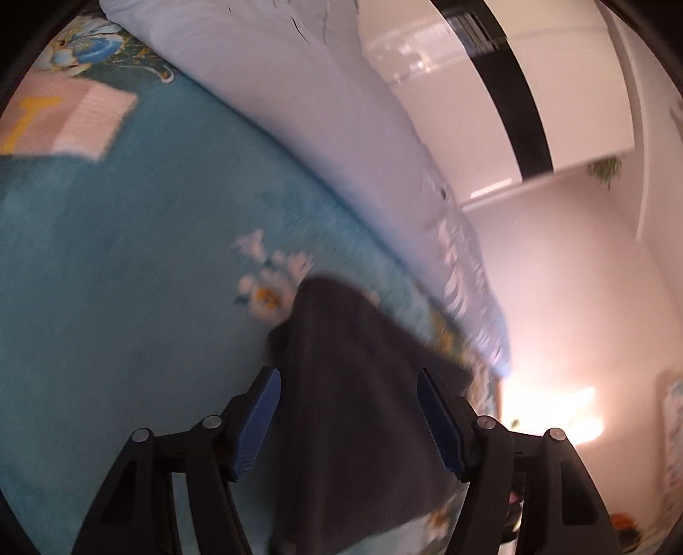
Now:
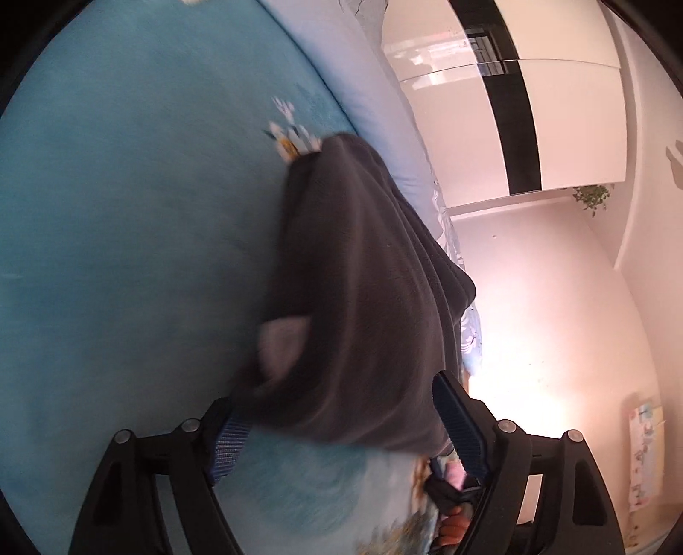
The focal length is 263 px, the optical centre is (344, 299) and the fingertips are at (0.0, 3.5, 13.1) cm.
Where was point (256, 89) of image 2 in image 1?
[209, 245]
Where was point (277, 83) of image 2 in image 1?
[234, 213]
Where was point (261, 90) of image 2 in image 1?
[216, 243]
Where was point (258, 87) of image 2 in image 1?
[211, 241]
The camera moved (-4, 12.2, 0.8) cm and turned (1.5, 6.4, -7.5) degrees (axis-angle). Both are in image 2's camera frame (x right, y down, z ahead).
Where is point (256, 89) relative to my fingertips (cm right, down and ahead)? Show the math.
Match in image 1: (209, 245)
Lens distortion: too large to triangulate
Depth by eye ≈ 15.3 cm
Right of the camera ≈ -7.1 cm
Down from the camera ≈ -17.1 cm
From the fingertips = (right, down, depth) − fingertips = (-7.1, -17.1, 15.3) − (0.0, 3.5, 13.1) = (-7.1, -20.6, 2.2) cm
Between the fingers? no
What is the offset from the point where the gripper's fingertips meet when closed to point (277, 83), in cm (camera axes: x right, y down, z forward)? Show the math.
Match in image 1: (234, 213)
Lens distortion: too large to triangulate
Depth by eye ≈ 17.9 cm
Right of the camera ≈ -6.3 cm
Down from the camera ≈ -20.3 cm
From the fingertips = (right, down, depth) − fingertips = (-6.3, -20.3, 17.9) − (0.0, 3.5, 13.1) = (-6.3, -23.8, 4.8) cm
Between the fingers? no
